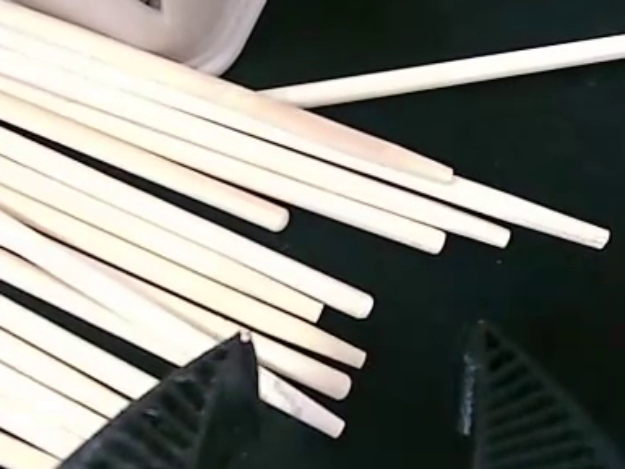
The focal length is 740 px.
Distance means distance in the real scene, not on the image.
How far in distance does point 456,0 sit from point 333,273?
0.072 m

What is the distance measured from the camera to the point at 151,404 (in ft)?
0.360

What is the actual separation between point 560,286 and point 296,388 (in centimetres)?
6.4

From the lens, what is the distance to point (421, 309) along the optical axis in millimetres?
161

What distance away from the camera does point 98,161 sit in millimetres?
160

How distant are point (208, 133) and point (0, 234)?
0.047m

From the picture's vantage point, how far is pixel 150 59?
15.5 centimetres

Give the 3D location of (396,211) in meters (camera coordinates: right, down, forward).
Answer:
(0.019, -0.005, 0.162)

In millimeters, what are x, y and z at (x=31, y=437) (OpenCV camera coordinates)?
(-55, 40, 145)

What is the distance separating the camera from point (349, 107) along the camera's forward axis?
169 millimetres

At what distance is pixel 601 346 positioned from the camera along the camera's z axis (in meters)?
0.164

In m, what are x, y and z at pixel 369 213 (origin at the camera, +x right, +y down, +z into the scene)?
(0.012, -0.005, 0.162)

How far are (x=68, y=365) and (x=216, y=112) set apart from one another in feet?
0.199

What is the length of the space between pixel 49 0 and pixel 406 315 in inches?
3.88

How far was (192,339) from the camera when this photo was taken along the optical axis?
0.151m

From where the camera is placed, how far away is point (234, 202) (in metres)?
0.160

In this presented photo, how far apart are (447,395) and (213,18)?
0.094 meters

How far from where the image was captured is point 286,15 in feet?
0.568
